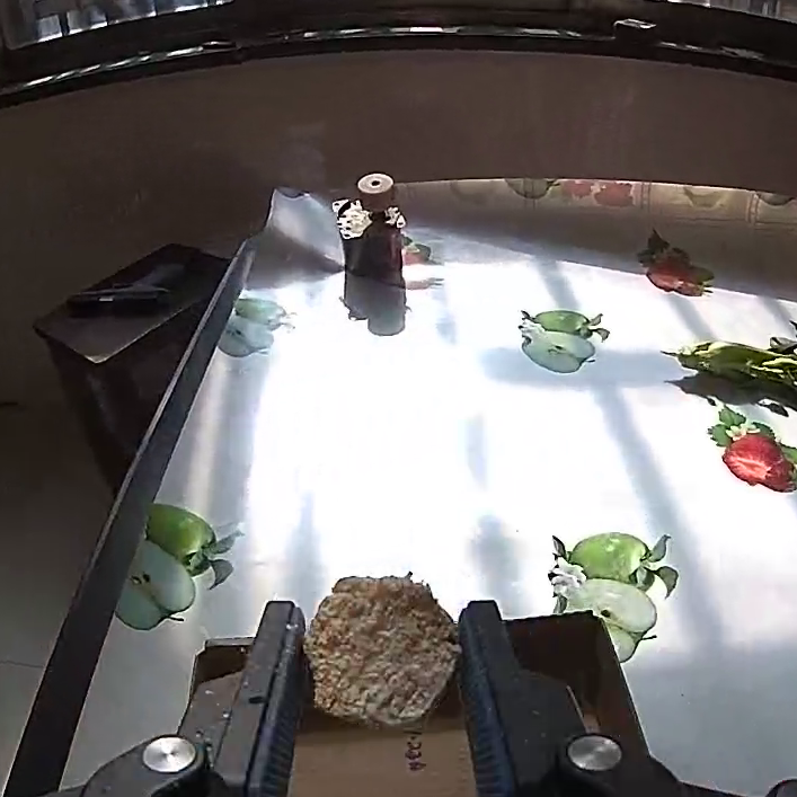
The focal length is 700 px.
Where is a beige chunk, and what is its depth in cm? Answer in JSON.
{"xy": [382, 648], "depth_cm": 10.4}
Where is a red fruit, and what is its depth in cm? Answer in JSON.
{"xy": [752, 455], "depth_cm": 44.2}
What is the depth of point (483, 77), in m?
1.106
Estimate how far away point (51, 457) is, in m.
1.575
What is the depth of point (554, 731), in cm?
8.1
